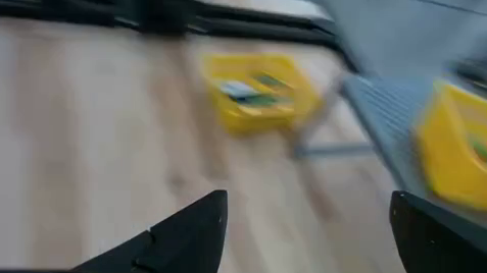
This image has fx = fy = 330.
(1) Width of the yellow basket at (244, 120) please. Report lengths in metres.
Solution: I'd estimate 0.148 meters.
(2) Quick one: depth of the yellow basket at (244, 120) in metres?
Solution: 0.458 meters.
